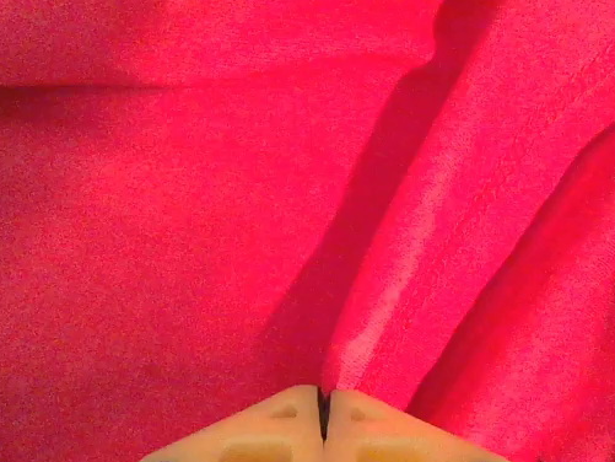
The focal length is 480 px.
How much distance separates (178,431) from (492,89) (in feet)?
0.323

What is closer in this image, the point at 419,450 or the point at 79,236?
the point at 419,450

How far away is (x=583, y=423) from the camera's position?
4.33 inches

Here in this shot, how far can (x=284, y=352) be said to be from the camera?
0.103 metres

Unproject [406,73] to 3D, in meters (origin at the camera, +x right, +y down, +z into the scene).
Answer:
(0.022, -0.035, 0.108)

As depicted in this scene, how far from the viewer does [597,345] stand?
11.0 cm

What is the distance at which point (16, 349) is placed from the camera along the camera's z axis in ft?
0.330

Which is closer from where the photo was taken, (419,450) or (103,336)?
(419,450)

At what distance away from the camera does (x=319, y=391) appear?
0.290 ft

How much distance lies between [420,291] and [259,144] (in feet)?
0.155

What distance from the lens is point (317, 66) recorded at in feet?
0.346

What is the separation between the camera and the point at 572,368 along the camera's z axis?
110 mm

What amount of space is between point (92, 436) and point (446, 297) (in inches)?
3.23

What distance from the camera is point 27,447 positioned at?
100 millimetres

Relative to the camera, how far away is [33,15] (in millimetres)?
95

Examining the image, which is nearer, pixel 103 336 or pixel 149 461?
pixel 149 461

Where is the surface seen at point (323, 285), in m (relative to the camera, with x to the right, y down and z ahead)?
(0.004, 0.012, 0.104)

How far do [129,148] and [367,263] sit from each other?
0.180 feet

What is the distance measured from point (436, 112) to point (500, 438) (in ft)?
0.244

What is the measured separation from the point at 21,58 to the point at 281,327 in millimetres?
75

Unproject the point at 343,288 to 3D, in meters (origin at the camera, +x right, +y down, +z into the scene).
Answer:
(0.008, 0.012, 0.105)
